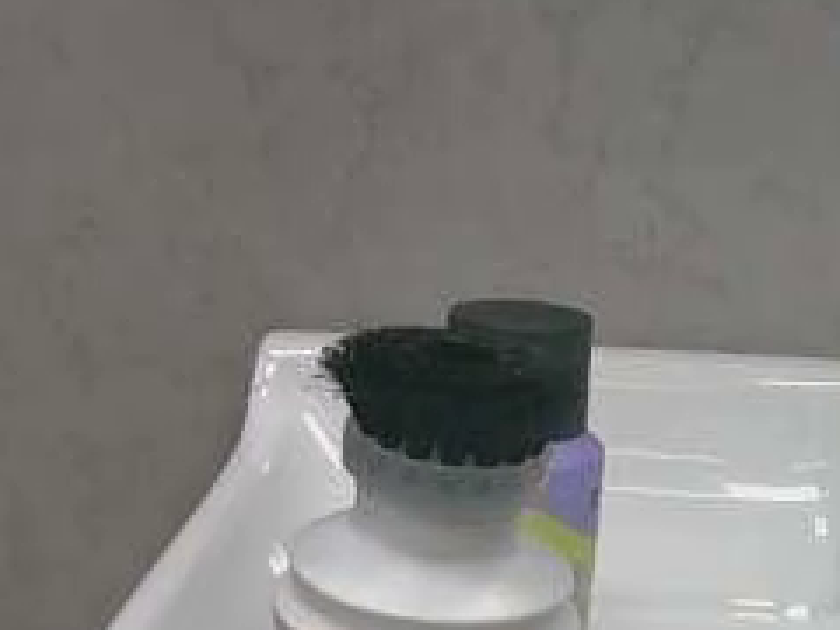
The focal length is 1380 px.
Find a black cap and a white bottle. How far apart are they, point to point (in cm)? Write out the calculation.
Black cap: at (456, 397), depth ≈ 16.5 cm
White bottle: at (425, 617), depth ≈ 16.7 cm
Gap across the image ≈ 2.7 cm
Depth gap = 16.7 - 16.5 = 0.2 cm
Distance = √(gap across the image² + depth gap²) = √(2.7² + 0.2²) = 2.7 cm
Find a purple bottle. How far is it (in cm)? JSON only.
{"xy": [572, 519], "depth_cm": 32.2}
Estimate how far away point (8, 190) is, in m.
0.53
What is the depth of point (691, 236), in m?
0.51
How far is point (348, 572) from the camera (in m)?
0.17
